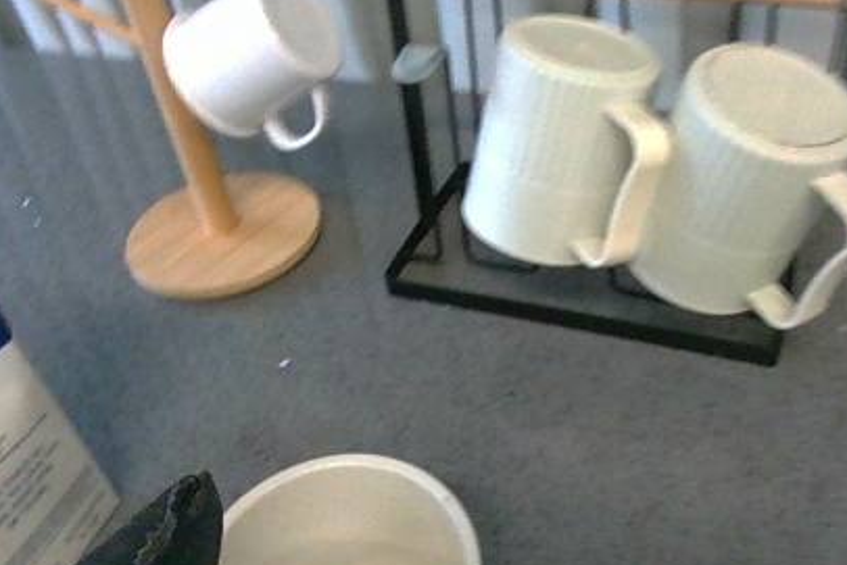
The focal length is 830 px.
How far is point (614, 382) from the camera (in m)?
0.431
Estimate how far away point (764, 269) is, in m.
0.368
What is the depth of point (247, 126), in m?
0.468
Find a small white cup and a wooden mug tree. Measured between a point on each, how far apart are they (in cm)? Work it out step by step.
Small white cup: at (572, 153), depth ~ 37.2 cm
Wooden mug tree: at (228, 232), depth ~ 54.9 cm
Difference across the image ~ 20.5 cm
Depth difference = 54.9 - 37.2 = 17.7 cm
Distance = sqrt(difference across the image**2 + depth difference**2) = sqrt(20.5**2 + 17.7**2) = 27.1 cm
